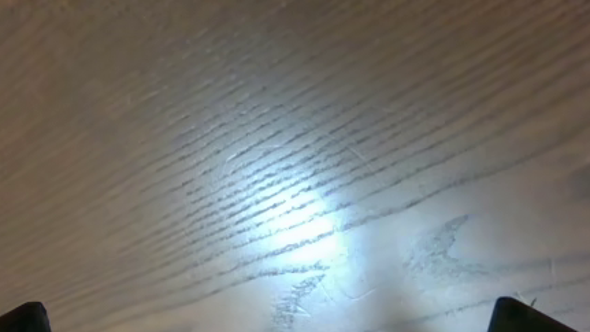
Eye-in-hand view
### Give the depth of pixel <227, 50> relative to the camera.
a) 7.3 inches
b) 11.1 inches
a) 7.3 inches

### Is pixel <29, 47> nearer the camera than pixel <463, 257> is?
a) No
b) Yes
b) Yes

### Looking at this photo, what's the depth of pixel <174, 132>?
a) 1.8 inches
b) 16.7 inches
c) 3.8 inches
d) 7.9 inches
d) 7.9 inches

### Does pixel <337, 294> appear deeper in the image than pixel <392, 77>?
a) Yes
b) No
a) Yes

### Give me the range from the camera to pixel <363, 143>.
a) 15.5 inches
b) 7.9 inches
b) 7.9 inches

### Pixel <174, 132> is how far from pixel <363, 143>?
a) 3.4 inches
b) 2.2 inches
a) 3.4 inches

